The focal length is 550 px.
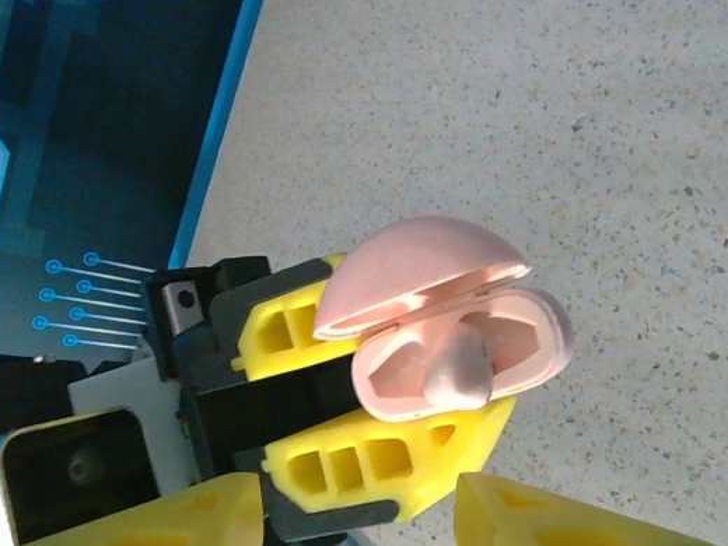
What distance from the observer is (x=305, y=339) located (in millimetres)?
139

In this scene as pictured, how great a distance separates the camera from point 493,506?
7.5 cm

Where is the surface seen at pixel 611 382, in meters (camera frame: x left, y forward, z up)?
(-0.116, 0.258, -0.052)

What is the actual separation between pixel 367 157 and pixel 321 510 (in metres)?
0.335

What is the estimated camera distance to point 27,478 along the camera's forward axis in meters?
0.106

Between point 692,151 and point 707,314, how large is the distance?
7.5 cm

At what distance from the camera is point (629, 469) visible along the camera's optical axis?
245 millimetres

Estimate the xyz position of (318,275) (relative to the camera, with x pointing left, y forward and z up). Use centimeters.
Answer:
(1.1, 13.7, -0.1)

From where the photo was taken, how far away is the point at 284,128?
543 mm

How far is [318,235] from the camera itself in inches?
18.23

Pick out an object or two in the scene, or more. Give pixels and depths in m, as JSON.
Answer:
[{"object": "open case", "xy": [522, 329], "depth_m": 0.111}]

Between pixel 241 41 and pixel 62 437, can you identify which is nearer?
pixel 62 437

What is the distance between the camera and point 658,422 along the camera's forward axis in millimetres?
240

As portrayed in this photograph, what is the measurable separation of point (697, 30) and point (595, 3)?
6.3cm

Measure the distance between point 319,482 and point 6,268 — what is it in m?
0.638

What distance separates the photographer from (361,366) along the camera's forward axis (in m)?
0.125

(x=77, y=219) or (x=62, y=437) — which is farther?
(x=77, y=219)

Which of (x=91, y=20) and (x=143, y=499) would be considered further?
(x=91, y=20)
